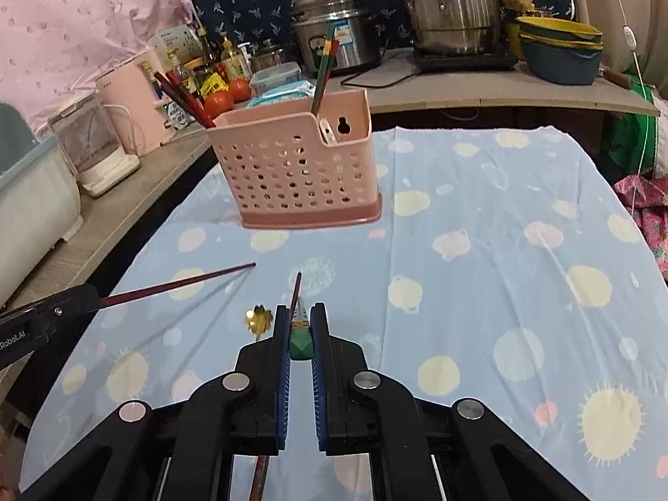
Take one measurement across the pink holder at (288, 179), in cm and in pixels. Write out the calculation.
Physical size ≈ 15.9 cm
Edge pixels: (285, 101), (306, 228)
Size in pixels = √((306 − 285)² + (228 − 101)²) = 129 px
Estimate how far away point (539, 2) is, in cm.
66.8
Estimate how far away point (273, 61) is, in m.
1.08
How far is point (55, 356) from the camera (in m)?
0.35
